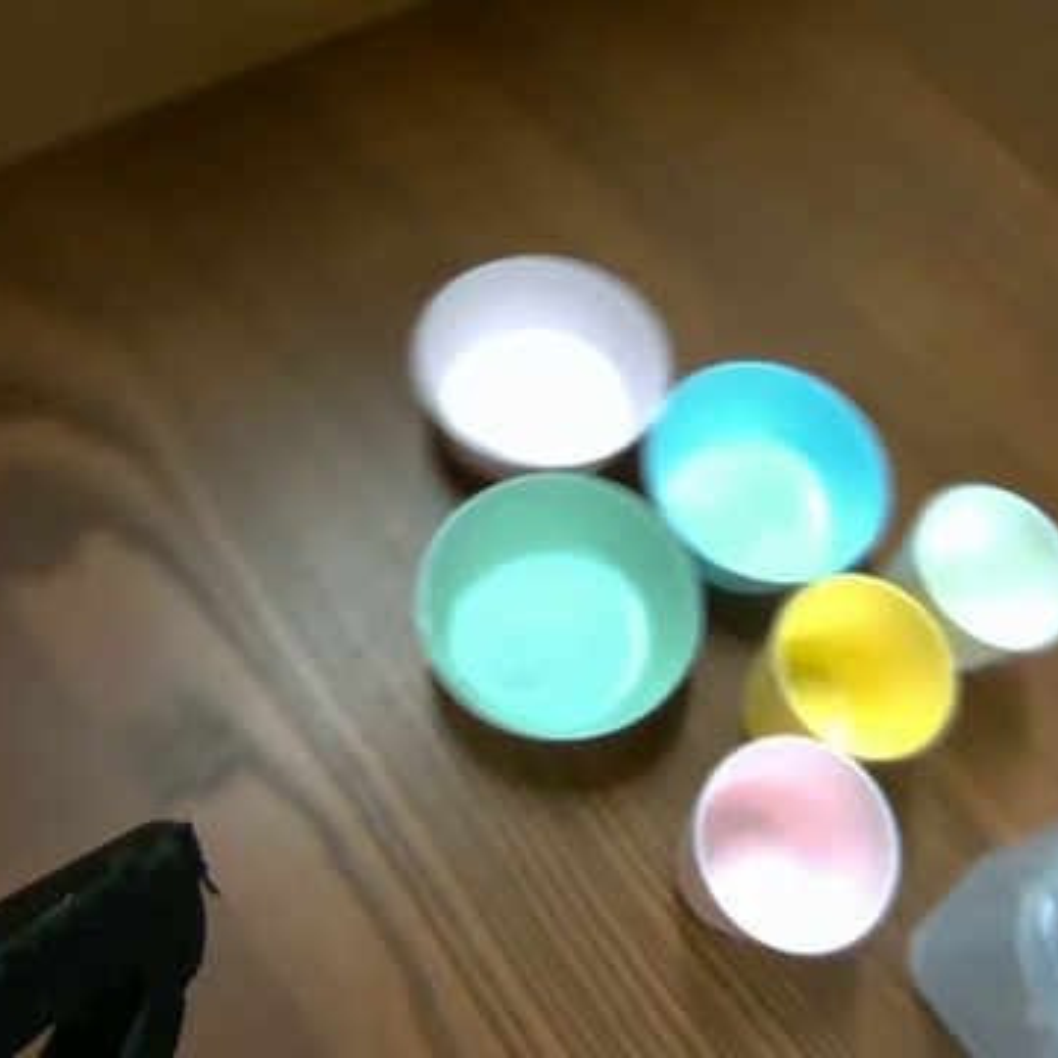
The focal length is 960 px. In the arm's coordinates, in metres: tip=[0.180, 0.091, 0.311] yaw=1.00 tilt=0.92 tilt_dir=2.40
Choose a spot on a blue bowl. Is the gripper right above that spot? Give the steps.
Blue bowl: pixel (762, 451)
Going straight down, the gripper lands at: (491, 959)
Offset right in the picture ≈ 0.122 m
Offset up in the picture ≈ 0.249 m
Picture right, in the arm's axes = (cos(yaw), sin(yaw)) = (cos(1.00), sin(1.00)) = (0.540, 0.841)
Picture up, in the arm's axes = (-sin(yaw), cos(yaw)) = (-0.841, 0.540)
Move = offset right × picture right + offset up × picture up = 0.122 × (0.540, 0.841) + 0.249 × (-0.841, 0.540) = (-0.144, 0.237) m
Target = tip + move = (0.180, 0.091) + (-0.144, 0.237) = (0.036, 0.328) m
Length of the move = √((-0.144)² + 0.237²) = 0.277 m
Lined up (within 0.02 m)? 0.277 ≥ 0.02, so no
